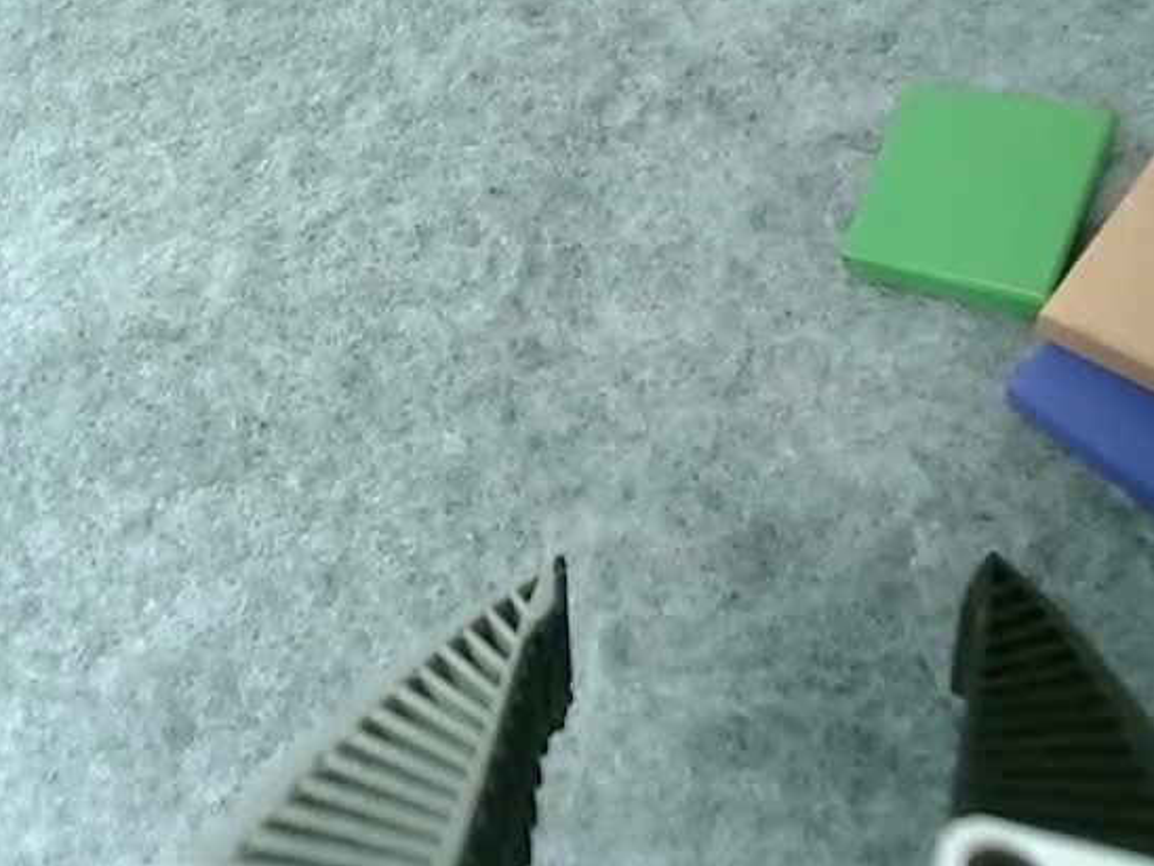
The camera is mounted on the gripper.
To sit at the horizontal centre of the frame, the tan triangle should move left.
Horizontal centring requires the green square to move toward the left.
